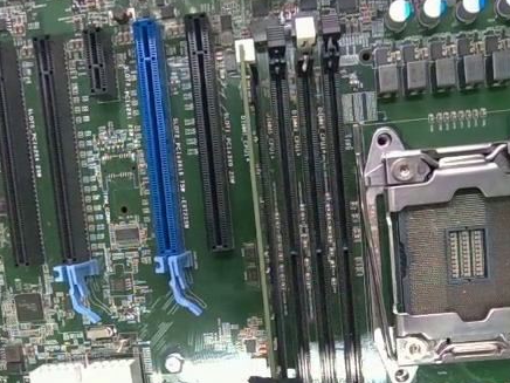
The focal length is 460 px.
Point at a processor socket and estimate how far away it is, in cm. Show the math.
Location: (476, 277)
Edge pixels: (465, 145), (484, 359)
Apparent size = √((484 - 465)² + (359 - 145)²) = 215 px
Physical size ≈ 8.3 cm
Depth = focal length · physical size / apparent size = 460 · 8.3 / 215 = 17.8 cm
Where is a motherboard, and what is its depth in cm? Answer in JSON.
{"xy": [191, 182], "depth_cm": 18.7}
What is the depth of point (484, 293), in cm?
17.9
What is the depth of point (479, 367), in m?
0.184
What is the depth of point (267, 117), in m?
0.181
